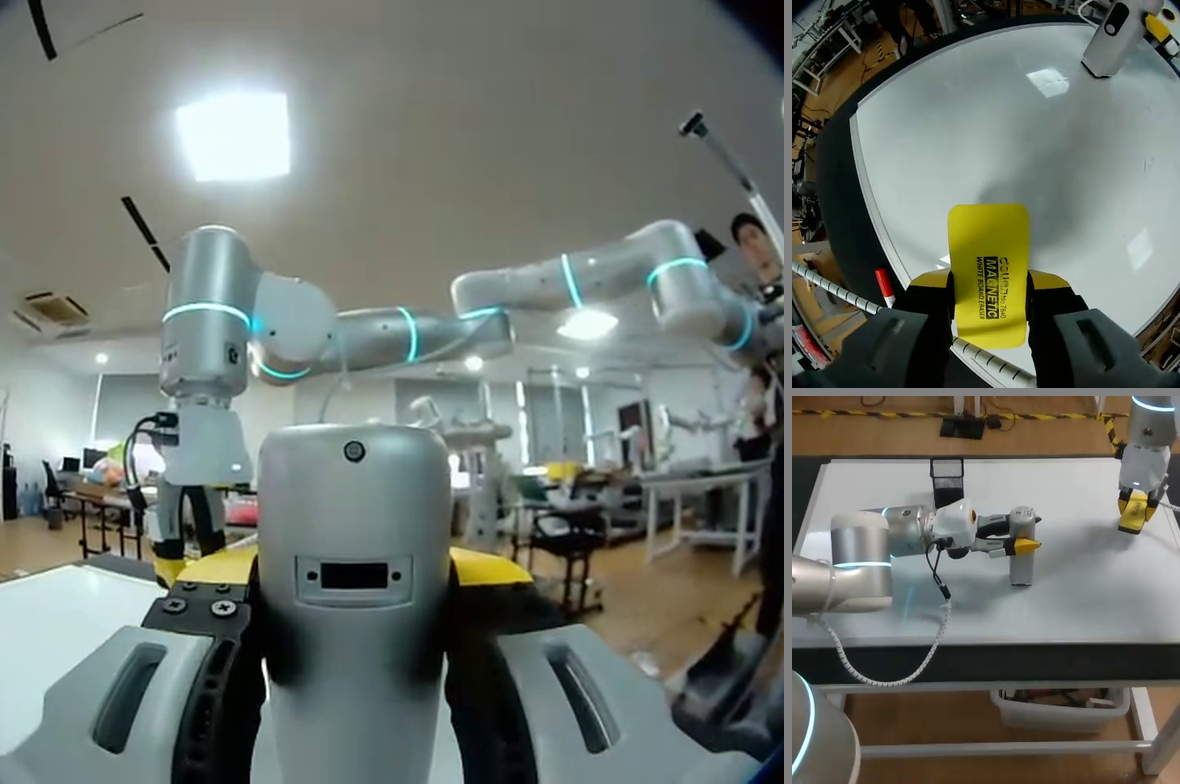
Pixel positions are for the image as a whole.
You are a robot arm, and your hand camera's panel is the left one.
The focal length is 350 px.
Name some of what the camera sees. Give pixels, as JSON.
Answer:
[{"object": "probe", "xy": [353, 590]}]

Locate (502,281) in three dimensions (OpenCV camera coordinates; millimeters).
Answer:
(199, -196, 576)

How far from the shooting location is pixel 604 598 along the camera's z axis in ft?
5.848

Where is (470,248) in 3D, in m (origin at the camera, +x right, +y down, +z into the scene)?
(0.656, -1.154, 2.590)

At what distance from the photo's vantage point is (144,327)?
336.6 cm

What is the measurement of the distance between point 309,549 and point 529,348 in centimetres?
496.8

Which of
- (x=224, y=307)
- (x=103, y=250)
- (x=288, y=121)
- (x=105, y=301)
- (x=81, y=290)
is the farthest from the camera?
(x=105, y=301)

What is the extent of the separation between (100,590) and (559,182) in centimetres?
269.1

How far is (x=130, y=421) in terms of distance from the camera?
13.215 ft

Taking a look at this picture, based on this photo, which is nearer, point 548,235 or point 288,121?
point 288,121

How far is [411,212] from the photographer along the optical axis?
7.182ft

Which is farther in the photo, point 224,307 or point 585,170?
point 585,170

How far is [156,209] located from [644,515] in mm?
5908

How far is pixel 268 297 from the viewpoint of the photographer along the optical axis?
1.178 feet

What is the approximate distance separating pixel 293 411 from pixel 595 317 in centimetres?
428.8

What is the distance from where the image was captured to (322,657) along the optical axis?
0.211ft

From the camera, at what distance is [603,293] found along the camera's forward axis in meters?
0.489

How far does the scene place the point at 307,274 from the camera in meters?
2.870
